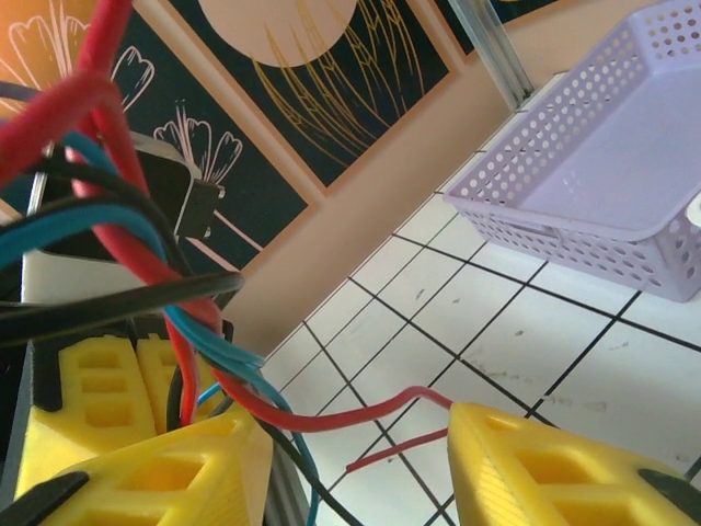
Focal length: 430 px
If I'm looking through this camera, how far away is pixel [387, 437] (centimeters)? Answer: 40.4 cm.
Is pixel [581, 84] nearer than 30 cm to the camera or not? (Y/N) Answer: N.
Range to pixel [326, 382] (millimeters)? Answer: 529 mm.
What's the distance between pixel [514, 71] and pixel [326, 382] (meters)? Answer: 0.654 m.
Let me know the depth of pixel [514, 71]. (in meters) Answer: 0.789 m.
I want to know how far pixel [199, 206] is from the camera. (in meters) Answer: 0.163 m.
